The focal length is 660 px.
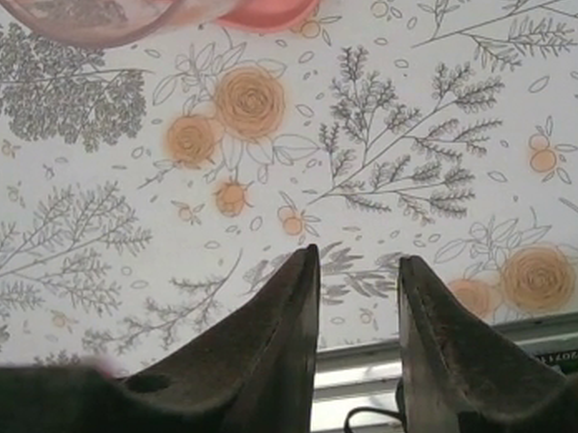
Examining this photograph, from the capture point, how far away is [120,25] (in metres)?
0.224

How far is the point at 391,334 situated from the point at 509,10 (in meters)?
0.188

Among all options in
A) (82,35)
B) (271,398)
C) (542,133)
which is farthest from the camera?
(542,133)

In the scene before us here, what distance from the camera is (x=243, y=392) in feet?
0.238

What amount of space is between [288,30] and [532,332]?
21.0 cm

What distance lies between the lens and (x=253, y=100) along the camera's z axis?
1.156 feet

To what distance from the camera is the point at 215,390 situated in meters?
0.073

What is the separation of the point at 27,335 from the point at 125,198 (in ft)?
0.408

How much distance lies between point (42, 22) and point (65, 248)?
221mm

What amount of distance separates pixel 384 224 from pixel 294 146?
0.211 ft

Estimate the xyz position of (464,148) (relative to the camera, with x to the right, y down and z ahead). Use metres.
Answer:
(0.091, -0.035, 0.328)

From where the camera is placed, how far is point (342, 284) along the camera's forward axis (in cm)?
37.1

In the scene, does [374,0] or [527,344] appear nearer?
[374,0]

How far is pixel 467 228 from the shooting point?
13.43 inches

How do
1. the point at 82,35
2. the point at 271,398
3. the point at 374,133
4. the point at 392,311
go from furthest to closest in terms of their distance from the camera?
the point at 392,311 → the point at 374,133 → the point at 82,35 → the point at 271,398

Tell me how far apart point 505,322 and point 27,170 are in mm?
291

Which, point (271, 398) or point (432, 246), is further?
point (432, 246)

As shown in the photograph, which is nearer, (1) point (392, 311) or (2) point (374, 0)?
(2) point (374, 0)

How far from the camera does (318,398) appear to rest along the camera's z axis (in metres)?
0.401

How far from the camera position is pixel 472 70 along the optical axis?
0.315 m

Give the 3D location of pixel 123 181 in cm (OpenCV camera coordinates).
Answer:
(-9.4, -2.1, 38.9)

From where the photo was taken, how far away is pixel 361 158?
34.5 cm

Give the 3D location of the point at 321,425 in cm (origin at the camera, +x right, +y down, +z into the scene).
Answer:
(2.1, 12.7, 40.5)
